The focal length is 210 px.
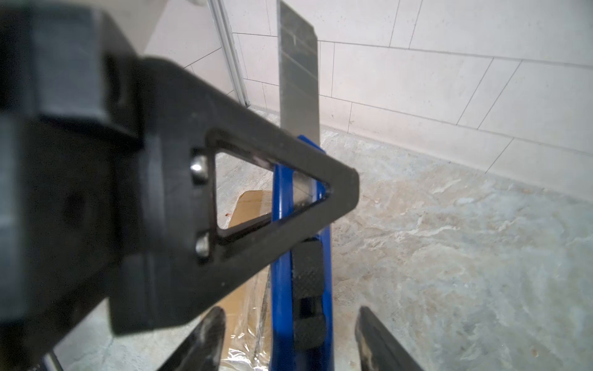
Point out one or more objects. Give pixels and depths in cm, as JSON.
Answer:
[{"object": "box", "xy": [237, 308], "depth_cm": 20.4}]

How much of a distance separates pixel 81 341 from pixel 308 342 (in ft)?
1.59

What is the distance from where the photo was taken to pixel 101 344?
0.35 metres

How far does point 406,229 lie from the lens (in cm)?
40.1

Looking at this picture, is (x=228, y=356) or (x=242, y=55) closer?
(x=228, y=356)

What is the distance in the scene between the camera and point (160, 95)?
0.166ft

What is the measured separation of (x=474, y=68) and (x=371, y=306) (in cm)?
43.9

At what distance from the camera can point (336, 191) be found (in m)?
0.09

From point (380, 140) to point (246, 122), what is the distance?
596 mm

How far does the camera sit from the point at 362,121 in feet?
1.87

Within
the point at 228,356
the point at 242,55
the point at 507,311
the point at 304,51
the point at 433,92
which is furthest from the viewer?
the point at 242,55

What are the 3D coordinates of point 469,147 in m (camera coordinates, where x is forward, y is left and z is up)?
(0.465, -0.411, 0.110)

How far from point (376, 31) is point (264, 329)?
532mm

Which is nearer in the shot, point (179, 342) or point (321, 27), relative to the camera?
point (179, 342)

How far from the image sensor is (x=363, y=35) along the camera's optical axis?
1.453ft

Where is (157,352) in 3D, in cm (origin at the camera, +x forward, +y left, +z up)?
(33.2, 20.3, -22.7)

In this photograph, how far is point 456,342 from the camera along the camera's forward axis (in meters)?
0.29

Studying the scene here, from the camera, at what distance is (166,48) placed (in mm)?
530
